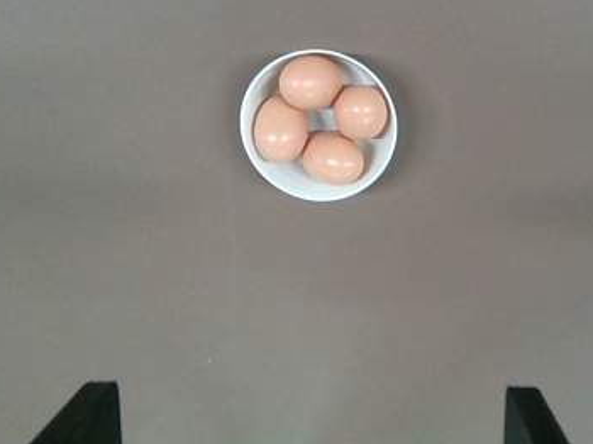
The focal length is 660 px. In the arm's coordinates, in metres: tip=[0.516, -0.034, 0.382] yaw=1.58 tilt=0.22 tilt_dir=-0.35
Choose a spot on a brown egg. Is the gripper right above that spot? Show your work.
Brown egg: pixel (332, 160)
Where the gripper would land: (378, 94)
Gap right in the image ≈ -0.035 m
Gap up in the image ≈ -0.050 m
Image right, in the arm's axes = (cos(yaw), sin(yaw)) = (cos(1.58), sin(1.58)) = (-0.009, 1.000)
Image up, in the arm's axes = (-sin(yaw), cos(yaw)) = (-1.000, -0.009)
Move = gap right × image right + gap up × image up = -0.035 × (-0.009, 1.000) + (-0.050) × (-1.000, -0.009) = (0.050, -0.035) m
Target = tip + move = (0.516, -0.034) + (0.050, -0.035) = (0.566, -0.069) m
Length of the move = √(0.050² + (-0.035)²) = 0.061 m
Lined up (within 0.02 m)? 0.061 ≥ 0.02, so no
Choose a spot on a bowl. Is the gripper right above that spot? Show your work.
Bowl: pixel (287, 177)
Where the gripper would land: (378, 94)
Gap right in the image ≈ -0.074 m
Gap up in the image ≈ -0.067 m
Image right, in the arm's axes = (cos(yaw), sin(yaw)) = (cos(1.58), sin(1.58)) = (-0.009, 1.000)
Image up, in the arm's axes = (-sin(yaw), cos(yaw)) = (-1.000, -0.009)
Move = gap right × image right + gap up × image up = -0.074 × (-0.009, 1.000) + (-0.067) × (-1.000, -0.009) = (0.068, -0.073) m
Target = tip + move = (0.516, -0.034) + (0.068, -0.073) = (0.584, -0.107) m
Length of the move = √(0.068² + (-0.073)²) = 0.100 m
Lined up (within 0.02 m)? 0.100 ≥ 0.02, so no
